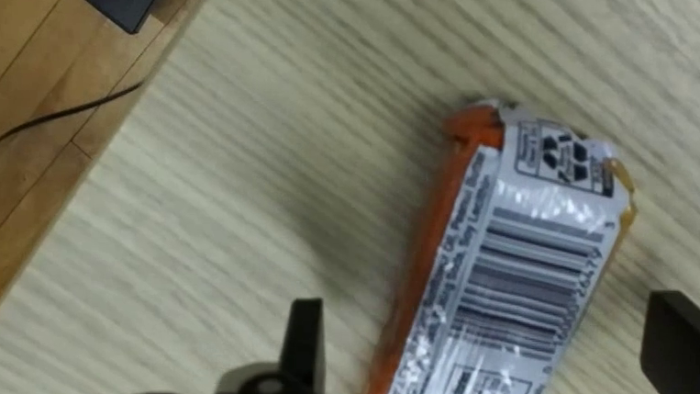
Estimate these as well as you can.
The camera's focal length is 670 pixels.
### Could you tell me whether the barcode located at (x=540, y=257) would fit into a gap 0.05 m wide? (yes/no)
Yes

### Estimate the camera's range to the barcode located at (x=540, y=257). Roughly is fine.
I'd say 14 cm.

